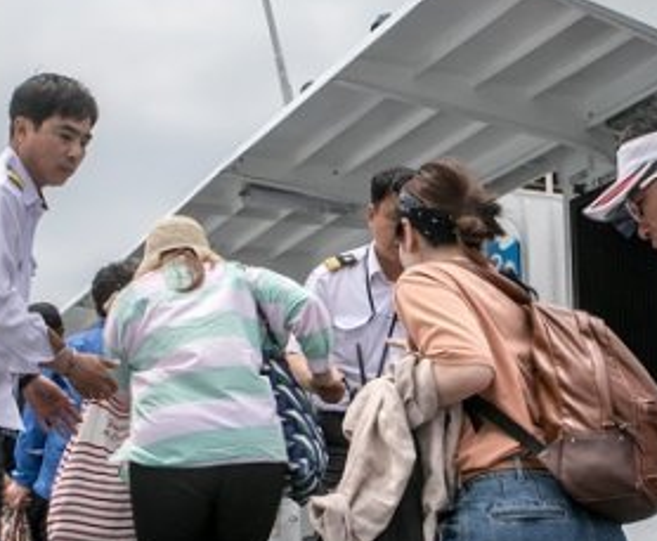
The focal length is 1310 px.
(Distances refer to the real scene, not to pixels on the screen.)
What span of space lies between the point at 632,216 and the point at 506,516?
2.42 feet

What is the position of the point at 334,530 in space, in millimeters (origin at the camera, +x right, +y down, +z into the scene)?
(11, 454, 2271)

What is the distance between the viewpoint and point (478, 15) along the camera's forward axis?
4767 millimetres

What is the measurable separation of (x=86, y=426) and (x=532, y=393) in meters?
2.01

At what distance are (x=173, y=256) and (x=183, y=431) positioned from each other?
57cm

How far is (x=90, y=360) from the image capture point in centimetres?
339

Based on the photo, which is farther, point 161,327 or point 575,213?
point 575,213

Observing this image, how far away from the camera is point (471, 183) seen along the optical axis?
8.60 ft

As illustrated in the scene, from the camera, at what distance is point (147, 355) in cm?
353

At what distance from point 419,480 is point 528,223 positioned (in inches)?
154

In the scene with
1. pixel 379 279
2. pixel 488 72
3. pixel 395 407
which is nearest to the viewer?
pixel 395 407

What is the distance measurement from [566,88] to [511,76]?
25cm

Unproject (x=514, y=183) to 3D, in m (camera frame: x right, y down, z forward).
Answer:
(0.90, -0.42, 6.29)

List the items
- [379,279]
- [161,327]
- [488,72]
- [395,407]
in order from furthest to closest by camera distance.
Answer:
[488,72]
[379,279]
[161,327]
[395,407]

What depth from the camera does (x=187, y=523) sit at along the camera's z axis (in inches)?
131

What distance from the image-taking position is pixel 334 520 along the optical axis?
89.4 inches

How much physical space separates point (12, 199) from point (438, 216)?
3.84ft

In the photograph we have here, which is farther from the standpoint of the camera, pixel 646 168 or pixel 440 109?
pixel 440 109

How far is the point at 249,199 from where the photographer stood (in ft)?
21.1

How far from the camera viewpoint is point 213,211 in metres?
6.72

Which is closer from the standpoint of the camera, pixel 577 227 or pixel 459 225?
pixel 459 225

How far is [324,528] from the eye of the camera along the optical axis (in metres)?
2.28

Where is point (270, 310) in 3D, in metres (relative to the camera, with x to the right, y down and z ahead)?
(-0.16, 0.11, 3.71)
